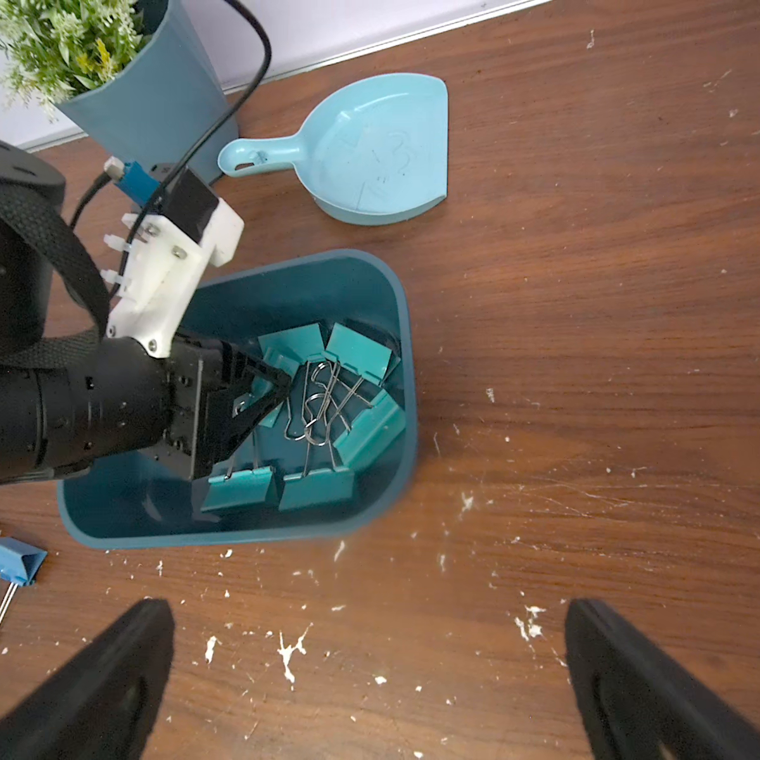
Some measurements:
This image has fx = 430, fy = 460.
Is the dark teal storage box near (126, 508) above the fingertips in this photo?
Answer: Yes.
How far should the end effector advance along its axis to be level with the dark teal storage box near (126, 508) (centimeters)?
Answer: About 18.4 centimeters, forward only.
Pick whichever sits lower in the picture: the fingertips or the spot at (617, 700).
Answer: The spot at (617, 700) is lower in the picture.
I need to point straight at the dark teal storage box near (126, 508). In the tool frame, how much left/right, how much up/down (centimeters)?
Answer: It's 16.6 centimeters left and 13.6 centimeters down.
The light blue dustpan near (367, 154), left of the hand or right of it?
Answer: That's right.
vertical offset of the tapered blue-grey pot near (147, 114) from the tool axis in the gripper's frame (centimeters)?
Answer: Move the gripper 11.5 centimeters up.
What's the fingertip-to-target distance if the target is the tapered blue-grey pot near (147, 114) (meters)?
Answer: About 0.404 meters straight-line.
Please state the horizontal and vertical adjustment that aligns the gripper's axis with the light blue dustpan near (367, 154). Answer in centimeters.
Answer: The gripper should go 1.8 centimeters right and 8.7 centimeters up.
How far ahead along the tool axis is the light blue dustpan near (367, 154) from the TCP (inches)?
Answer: About 14.6 inches along the axis.
